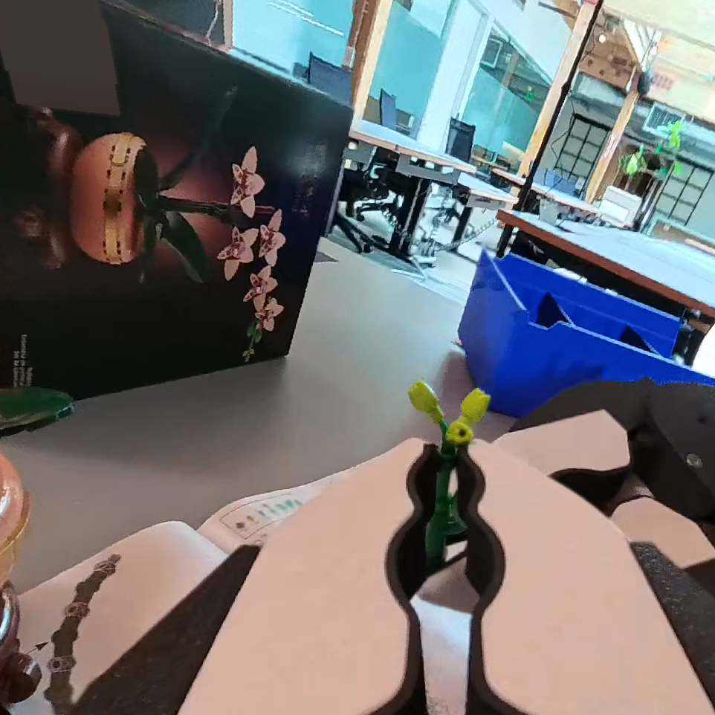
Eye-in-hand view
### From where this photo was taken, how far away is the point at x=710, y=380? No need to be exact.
approximately 21 in

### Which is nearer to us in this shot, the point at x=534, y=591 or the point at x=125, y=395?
the point at x=534, y=591

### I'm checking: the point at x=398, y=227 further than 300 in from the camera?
no

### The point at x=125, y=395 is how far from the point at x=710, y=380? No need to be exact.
approximately 19 in

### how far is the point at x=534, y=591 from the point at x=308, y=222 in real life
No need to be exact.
approximately 16 in

